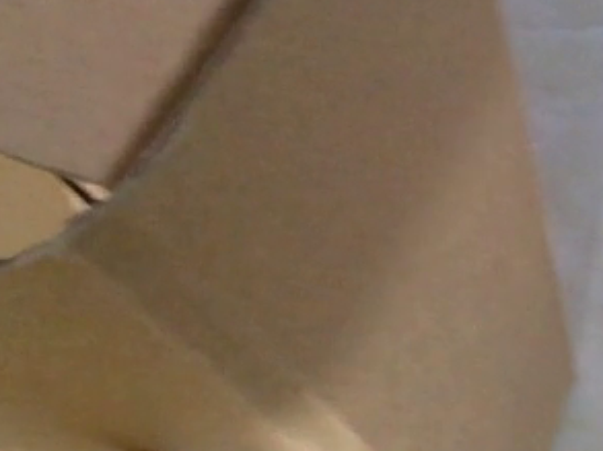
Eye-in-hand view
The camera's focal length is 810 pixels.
(1) Along the viewing direction, how far away is the paper box at (350,204)? Roughly is fine. Say it as you would aloud.
Solution: Eight centimetres.
(2) Ranking the spot at (202,244) and the spot at (459,318) by distance from the camera, which comes out farther?
Solution: The spot at (459,318).
(3) Is it more than 20 centimetres from the camera to the spot at (404,198)? Answer yes or no.
Solution: No.
(4) How far is the spot at (285,48) from where the picture was taken? Roughly is fine. Say it as you would aloud.
Solution: Six centimetres.
